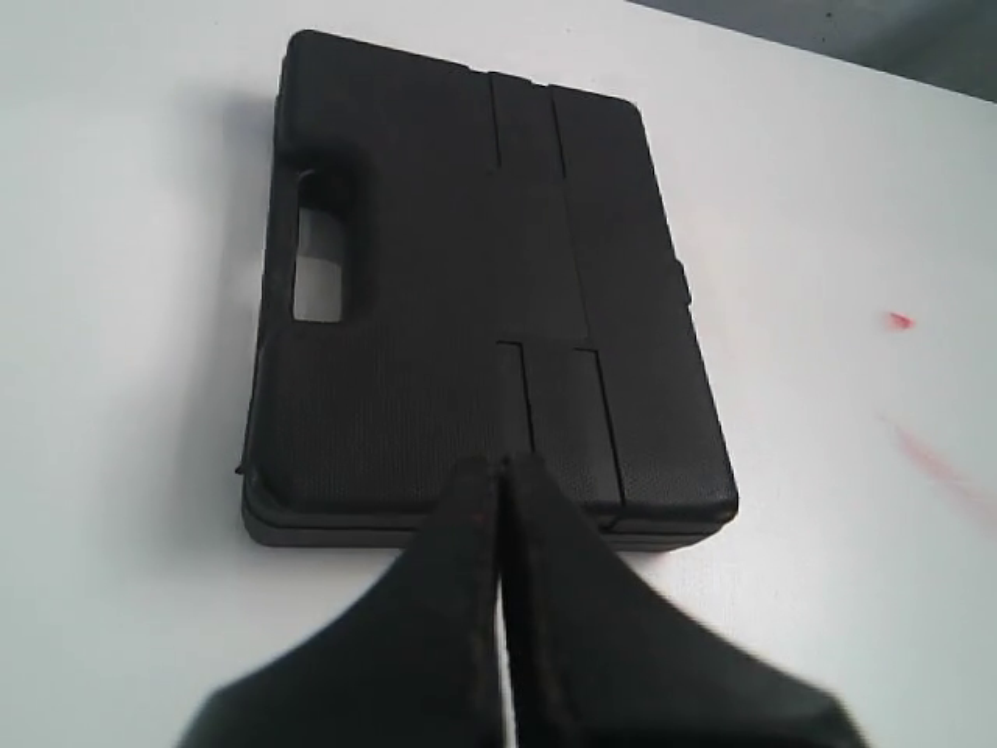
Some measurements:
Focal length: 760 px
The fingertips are 22 cm off the table.
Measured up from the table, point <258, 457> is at 5 cm.
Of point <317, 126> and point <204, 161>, point <317, 126> is higher.
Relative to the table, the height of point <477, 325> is 5 cm.
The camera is 34 cm above the table.
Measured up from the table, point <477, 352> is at 6 cm.
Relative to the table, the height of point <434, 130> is 5 cm.
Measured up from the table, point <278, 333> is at 5 cm.
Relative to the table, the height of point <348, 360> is 6 cm.
